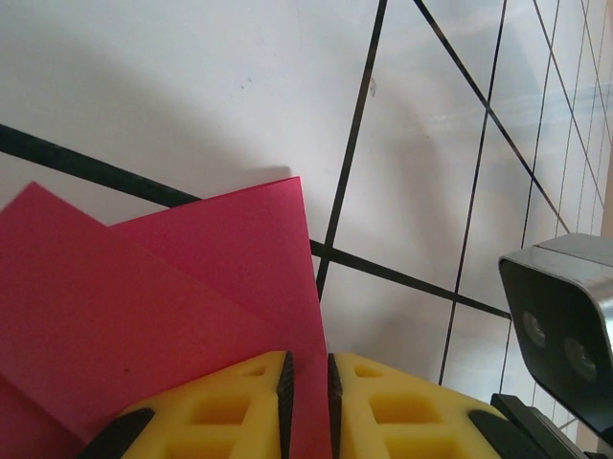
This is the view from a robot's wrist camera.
Quick one: depth of the paper plane at (172, 296)?

Around 73 mm.

Quick one: depth of the surface at (119, 431)?

Around 59 mm.

Quick one: depth of the surface at (482, 95)?

Around 189 mm.

Quick one: depth of the surface at (251, 293)?

Around 87 mm.

Quick one: depth of the surface at (262, 397)?

Around 69 mm.

